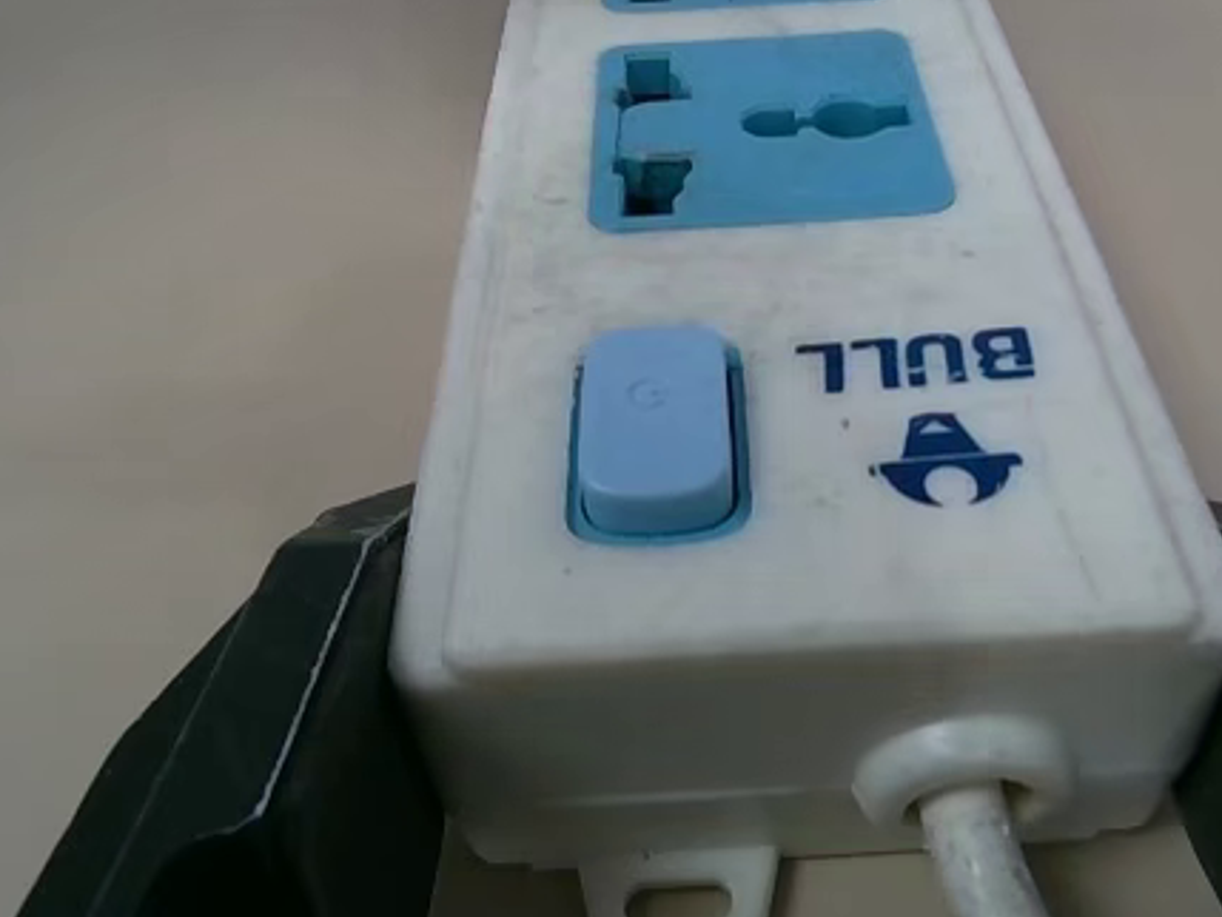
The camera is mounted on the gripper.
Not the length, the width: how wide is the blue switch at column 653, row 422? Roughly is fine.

1 centimetre

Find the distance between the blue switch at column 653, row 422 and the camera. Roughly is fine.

8 centimetres

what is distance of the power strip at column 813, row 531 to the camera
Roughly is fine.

7 centimetres

